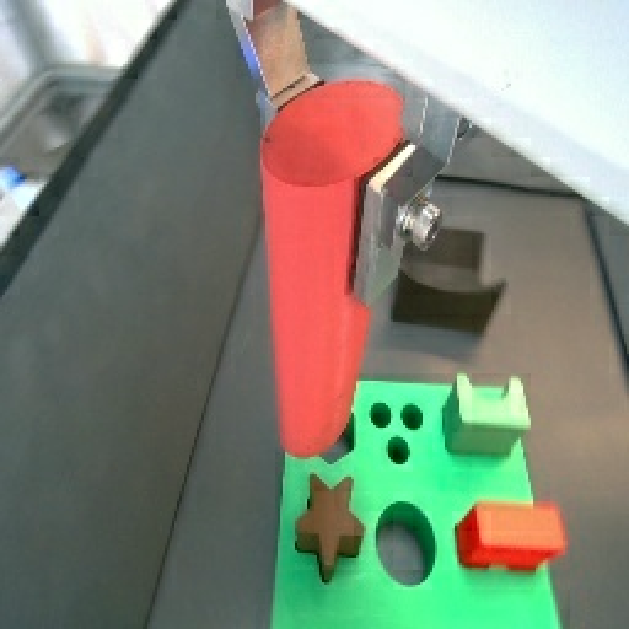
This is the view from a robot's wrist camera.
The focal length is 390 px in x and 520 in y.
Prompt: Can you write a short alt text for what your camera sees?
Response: A robot gripper holds a red cylinder above a green shape-sorting board on a dark surface.

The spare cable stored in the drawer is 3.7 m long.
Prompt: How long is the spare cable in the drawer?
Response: The spare cable is 3.7 m long.

Prompt: Figure out whether the spot at (205, 546) or the board seen at (431, 593) is nearer the camera.
Response: the board seen at (431, 593)

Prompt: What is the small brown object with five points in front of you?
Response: It is a star-shaped block.

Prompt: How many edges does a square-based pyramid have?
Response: A square-based pyramid has eight edges.

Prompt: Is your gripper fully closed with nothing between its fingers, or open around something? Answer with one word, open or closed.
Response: Open

